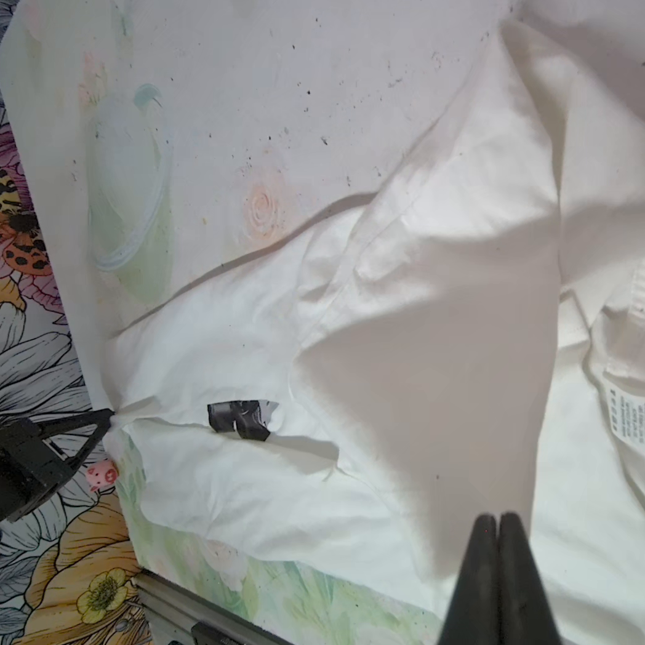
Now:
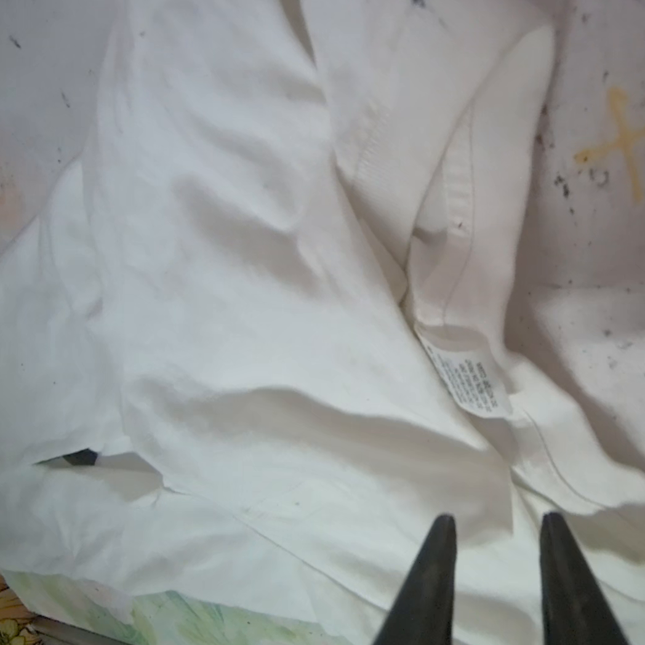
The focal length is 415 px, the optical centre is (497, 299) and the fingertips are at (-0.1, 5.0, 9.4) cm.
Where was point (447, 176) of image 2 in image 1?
[637, 276]
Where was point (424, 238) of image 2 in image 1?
[609, 314]
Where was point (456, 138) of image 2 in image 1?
out of view
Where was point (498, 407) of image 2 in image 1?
out of view
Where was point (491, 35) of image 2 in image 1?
out of view
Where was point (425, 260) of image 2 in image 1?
[610, 329]
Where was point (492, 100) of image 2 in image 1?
out of view
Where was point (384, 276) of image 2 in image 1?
[573, 335]
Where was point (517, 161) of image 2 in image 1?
out of view
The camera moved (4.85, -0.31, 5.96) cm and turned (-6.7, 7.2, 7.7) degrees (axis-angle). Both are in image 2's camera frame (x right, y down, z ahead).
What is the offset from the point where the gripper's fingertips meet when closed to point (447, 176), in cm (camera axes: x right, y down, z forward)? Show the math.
Match in image 1: (637, 276)
Lens distortion: small
With the camera's turn undone = (637, 276) rotated by (6.7, -7.2, -7.7) degrees = (575, 214)
Parallax in x = 575 − 447 = 128 px
Pixels from centre = 575 − 497 = 78 px
Depth = (focal length × move right − pixels from centre × move ahead) / parallax = (415 × 4.85 − 78 × 5.96) / 128 = (2012.75 − 464.88) / 128 = 1547.87 / 128 = 12.1 cm
Right of the camera ≈ -1.5 cm
Down from the camera ≈ -3.3 cm
From the fingertips = (right, down, depth) − fingertips = (-1.5, -3.3, 12.1) − (-0.1, 5.0, 9.4) = (-1.4, -8.3, 2.7) cm
Between the fingers? no
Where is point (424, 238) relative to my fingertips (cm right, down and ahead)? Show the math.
Match in image 1: (609, 314)
Lens distortion: small
With the camera's turn undone = (609, 314) rotated by (6.7, -7.2, -7.7) degrees = (553, 254)
Parallax in x = 553 − 424 = 129 px
Pixels from centre = 553 − 497 = 56 px
Depth = (focal length × move right − pixels from centre × move ahead) / parallax = (415 × 4.85 − 56 × 5.96) / 129 = (2012.75 − 333.76) / 129 = 1678.99 / 129 = 13.0 cm
Right of the camera = (x − centre x) × depth / focal length = (424 − 497) × 13.0 / 415 = -2.3 cm
Down from the camera = (y − centre y) × depth / focal length = (238 − 299) × 13.0 / 415 = -1.9 cm
From the fingertips = (right, down, depth) − fingertips = (-2.3, -1.9, 13.0) − (-0.1, 5.0, 9.4) = (-2.2, -6.9, 3.6) cm
Between the fingers? no
